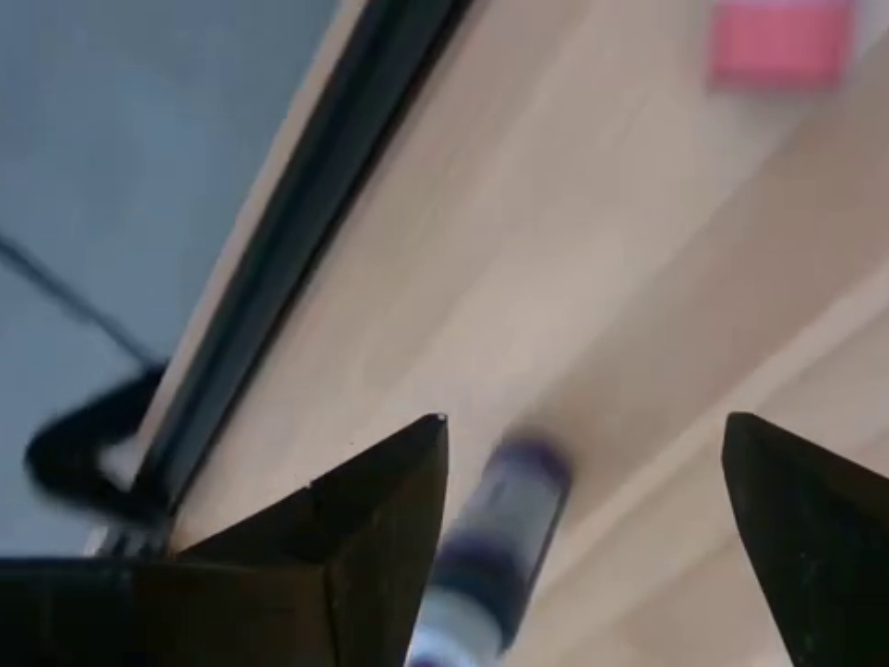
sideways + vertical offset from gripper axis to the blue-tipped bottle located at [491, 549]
You'd move 24 millimetres to the left and 70 millimetres down.
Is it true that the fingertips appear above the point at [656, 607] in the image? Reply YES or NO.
YES.
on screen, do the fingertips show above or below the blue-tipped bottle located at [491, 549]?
The fingertips appear above the blue-tipped bottle located at [491, 549] in the frame.
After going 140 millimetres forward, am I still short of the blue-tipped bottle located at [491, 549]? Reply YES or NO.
NO.
